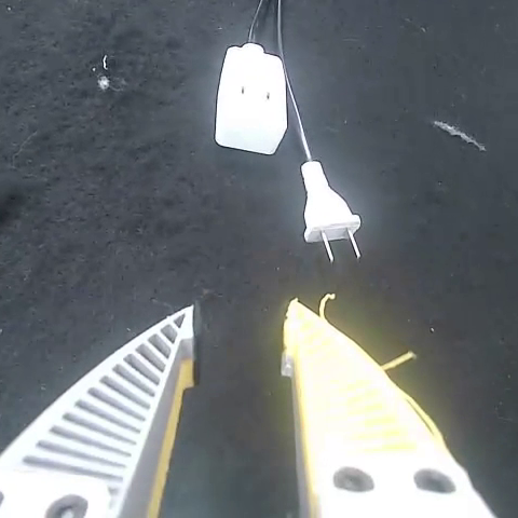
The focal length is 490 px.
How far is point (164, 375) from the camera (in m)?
0.10
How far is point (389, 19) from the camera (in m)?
0.32
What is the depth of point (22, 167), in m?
0.20
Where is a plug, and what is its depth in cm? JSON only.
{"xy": [329, 212], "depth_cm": 21.7}
